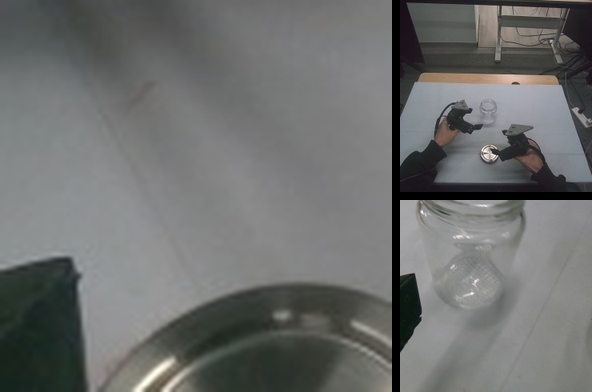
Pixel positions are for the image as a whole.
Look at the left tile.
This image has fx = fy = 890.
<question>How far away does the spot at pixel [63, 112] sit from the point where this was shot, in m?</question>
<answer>0.247 meters.</answer>
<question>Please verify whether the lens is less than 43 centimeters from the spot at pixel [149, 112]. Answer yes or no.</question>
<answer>Yes.</answer>
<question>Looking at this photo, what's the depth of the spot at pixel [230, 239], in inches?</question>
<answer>8.0 inches.</answer>
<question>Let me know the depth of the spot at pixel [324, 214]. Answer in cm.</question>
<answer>20.0 centimeters.</answer>
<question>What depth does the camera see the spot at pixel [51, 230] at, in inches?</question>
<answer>8.7 inches.</answer>
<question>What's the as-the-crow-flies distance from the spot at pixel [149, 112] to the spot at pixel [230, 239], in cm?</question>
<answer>5.1 centimeters.</answer>
